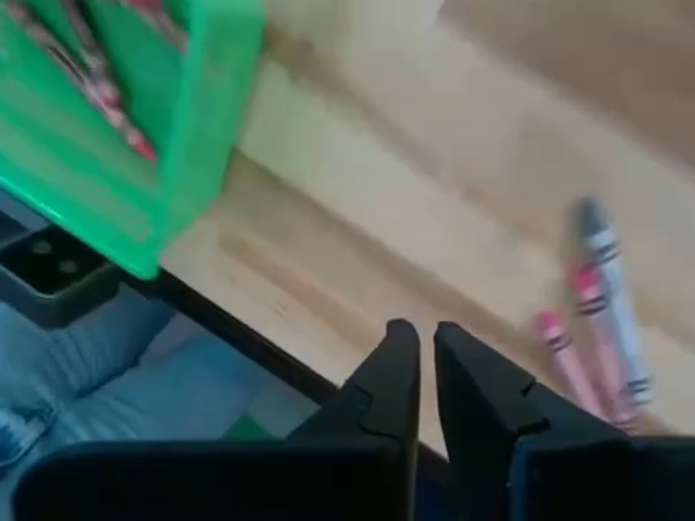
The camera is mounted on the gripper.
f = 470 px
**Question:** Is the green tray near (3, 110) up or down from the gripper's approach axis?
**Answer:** Go up.

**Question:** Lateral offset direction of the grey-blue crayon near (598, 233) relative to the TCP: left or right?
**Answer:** For the grey-blue crayon near (598, 233), it's right.

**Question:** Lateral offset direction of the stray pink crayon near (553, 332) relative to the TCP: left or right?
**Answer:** For the stray pink crayon near (553, 332), it's right.

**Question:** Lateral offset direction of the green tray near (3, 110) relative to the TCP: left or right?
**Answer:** For the green tray near (3, 110), it's left.

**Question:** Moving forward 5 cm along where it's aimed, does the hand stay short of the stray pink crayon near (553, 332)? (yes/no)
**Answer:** Yes

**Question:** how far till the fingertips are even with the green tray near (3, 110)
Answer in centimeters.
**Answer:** The green tray near (3, 110) is 12.0 cm ahead.

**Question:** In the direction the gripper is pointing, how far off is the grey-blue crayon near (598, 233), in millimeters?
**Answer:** 68 mm more.

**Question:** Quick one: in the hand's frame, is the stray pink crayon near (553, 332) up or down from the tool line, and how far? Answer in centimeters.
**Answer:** Shift 4.1 cm down.

